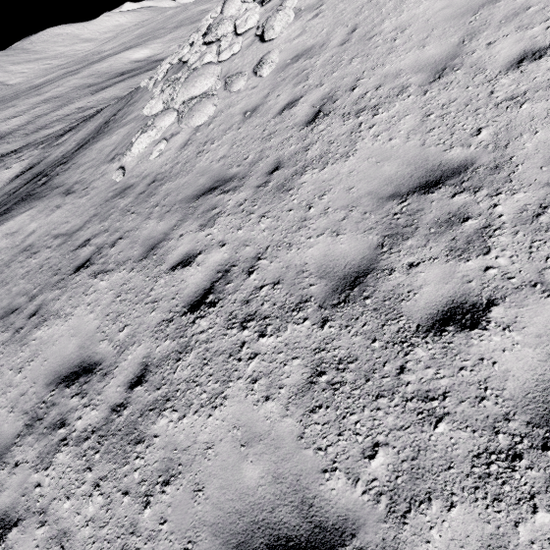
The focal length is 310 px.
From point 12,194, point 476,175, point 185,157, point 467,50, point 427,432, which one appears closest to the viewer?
point 427,432

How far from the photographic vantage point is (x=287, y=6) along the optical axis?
9.42 metres

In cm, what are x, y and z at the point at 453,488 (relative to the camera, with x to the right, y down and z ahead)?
(132, 158, 230)

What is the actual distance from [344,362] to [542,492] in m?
1.65

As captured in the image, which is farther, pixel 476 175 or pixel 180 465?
pixel 476 175

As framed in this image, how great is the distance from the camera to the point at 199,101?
9.01 metres

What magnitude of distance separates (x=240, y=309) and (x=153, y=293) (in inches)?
74.3

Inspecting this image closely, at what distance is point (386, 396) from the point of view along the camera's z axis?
2854 mm

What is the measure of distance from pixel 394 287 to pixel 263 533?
8.64 feet

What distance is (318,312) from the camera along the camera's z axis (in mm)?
3675

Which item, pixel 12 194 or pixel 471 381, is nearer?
pixel 471 381

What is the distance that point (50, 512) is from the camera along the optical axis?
3.66 metres

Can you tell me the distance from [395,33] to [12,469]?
9.85 meters

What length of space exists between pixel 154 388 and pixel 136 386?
0.35 metres

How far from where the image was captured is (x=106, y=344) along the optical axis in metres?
5.02

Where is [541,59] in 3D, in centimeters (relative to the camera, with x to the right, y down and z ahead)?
(366, -295, 438)

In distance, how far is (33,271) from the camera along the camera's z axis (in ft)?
27.0

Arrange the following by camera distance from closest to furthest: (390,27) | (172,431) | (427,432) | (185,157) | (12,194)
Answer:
(427,432), (172,431), (390,27), (185,157), (12,194)

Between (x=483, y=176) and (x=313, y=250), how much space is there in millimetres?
2201

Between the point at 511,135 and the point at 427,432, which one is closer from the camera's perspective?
the point at 427,432

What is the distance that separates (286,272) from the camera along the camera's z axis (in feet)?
13.9

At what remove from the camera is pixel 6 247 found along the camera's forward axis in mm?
10502

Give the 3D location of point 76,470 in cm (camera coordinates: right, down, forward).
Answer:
(-247, 244, 384)
